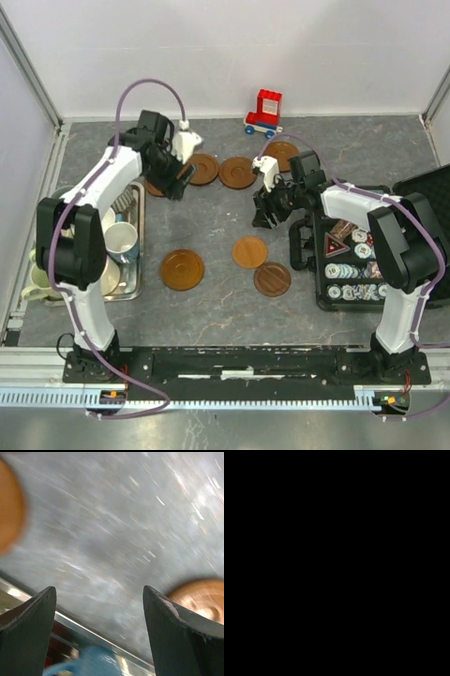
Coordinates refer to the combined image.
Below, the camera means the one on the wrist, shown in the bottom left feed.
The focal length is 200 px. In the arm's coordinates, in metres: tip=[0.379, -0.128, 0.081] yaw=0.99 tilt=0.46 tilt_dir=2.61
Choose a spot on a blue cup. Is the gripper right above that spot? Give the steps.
Blue cup: pixel (96, 664)
Spot straight below the gripper: (100, 554)
Offset right in the picture ≈ -0.006 m
Offset up in the picture ≈ -0.124 m
Picture right, in the arm's axes = (cos(yaw), sin(yaw)) = (cos(0.99), sin(0.99)) = (0.549, 0.836)
Picture up, in the arm's axes = (-sin(yaw), cos(yaw)) = (-0.836, 0.549)
Move = offset right × picture right + offset up × picture up = -0.006 × (0.549, 0.836) + (-0.124) × (-0.836, 0.549) = (0.100, -0.073) m
New position = tip + move = (0.379, -0.128) + (0.100, -0.073) = (0.479, -0.201) m
Distance to move = √(0.100² + (-0.073)²) = 0.124 m
Lined up (within 0.02 m)? 0.124 ≥ 0.02, so no
